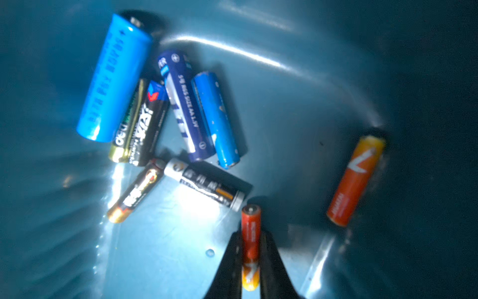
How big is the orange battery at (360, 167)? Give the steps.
True size ≈ 4.4 cm
Edge pixels: (334, 222), (375, 137)
Size in the image = √((375 − 334)² + (222 − 137)²) = 94 px
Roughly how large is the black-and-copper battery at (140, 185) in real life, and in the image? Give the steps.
True size ≈ 4.3 cm
Edge pixels: (111, 221), (162, 161)
Size in the image = √((162 − 111)² + (221 − 161)²) = 79 px
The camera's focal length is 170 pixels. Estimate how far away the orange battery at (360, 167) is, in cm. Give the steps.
Depth = focal length × true size ÷ size in the image = 170 × 4.4 ÷ 94 = 8.0 cm
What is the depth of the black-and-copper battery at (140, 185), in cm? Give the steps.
Depth = focal length × true size ÷ size in the image = 170 × 4.3 ÷ 79 = 9.3 cm
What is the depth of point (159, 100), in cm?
7.8
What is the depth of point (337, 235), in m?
0.093
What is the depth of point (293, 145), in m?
0.086
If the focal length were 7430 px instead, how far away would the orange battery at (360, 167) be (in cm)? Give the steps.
Depth = focal length × true size ÷ size in the image = 7430 × 4.4 ÷ 94 = 347.8 cm
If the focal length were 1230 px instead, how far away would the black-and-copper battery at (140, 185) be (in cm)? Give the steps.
Depth = focal length × true size ÷ size in the image = 1230 × 4.3 ÷ 79 = 66.9 cm
